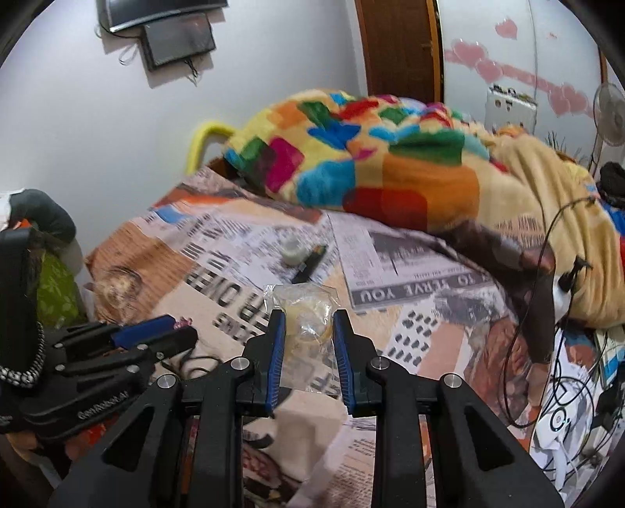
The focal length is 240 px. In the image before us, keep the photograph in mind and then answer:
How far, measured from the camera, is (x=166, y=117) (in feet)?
3.179

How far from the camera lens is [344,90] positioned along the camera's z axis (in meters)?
2.066

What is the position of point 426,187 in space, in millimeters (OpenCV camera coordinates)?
(217, -127, 378)

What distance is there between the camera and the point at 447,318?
0.252 meters

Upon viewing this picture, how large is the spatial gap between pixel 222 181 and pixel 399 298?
65.1 cm

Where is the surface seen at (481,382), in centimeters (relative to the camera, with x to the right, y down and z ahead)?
(22.0, 15.5, 21.1)

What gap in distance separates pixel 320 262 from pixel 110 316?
42.8 cm

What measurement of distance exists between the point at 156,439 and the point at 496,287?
1.263 feet

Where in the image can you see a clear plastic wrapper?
[303, 309]

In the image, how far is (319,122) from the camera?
2.257ft

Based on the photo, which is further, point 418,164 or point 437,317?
point 418,164

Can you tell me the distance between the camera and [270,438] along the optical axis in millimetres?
197

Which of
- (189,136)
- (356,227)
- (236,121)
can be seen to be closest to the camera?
(356,227)

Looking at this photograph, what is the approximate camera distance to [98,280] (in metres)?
0.367

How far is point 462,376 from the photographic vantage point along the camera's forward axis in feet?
0.659

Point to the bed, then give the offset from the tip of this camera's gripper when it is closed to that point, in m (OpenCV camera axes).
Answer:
[430, 332], offset (0.145, 0.050, 0.117)

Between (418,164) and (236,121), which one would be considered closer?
(418,164)

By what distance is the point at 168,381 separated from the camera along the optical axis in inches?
2.45

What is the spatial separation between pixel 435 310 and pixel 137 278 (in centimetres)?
52.1

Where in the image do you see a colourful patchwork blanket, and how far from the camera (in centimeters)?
(371, 156), 42.3 centimeters
